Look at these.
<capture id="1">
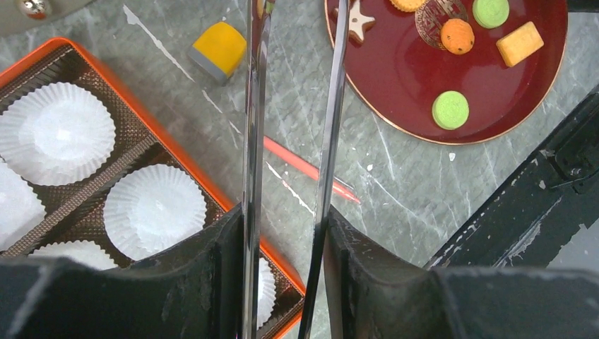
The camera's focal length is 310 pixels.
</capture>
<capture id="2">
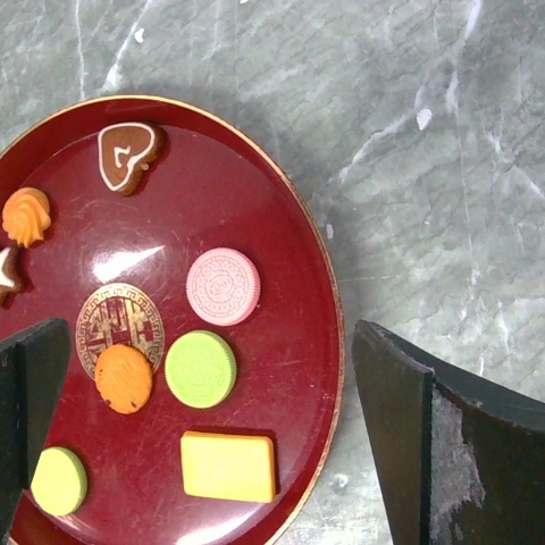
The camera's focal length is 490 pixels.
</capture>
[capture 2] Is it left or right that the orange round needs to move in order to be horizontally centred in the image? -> Right
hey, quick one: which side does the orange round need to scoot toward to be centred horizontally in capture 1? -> Left
